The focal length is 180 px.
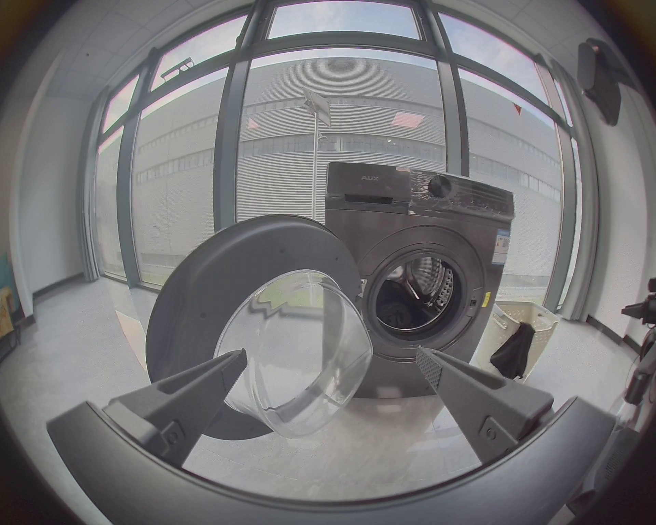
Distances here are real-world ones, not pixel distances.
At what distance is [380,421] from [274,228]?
756 millimetres

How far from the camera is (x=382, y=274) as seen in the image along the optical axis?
47.8cm

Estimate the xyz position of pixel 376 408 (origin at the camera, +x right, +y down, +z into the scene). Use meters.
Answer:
(0.199, 0.586, 0.568)

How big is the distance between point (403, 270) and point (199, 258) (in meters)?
0.760

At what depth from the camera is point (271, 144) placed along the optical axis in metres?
1.014

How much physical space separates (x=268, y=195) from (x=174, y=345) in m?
1.100

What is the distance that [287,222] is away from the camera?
0.248 meters

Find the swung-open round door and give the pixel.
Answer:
(226, 274)

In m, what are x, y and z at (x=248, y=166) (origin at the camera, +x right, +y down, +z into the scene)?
(-0.536, -0.646, 1.061)

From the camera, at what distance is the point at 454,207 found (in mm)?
400

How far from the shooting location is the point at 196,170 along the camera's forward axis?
3.364 feet

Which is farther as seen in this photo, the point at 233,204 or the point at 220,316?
the point at 233,204

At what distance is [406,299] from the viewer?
27.91 inches

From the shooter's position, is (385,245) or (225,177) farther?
(225,177)

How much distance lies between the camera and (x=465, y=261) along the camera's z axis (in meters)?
0.447

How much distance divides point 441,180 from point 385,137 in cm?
75.7

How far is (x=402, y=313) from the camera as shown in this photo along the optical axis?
648 mm
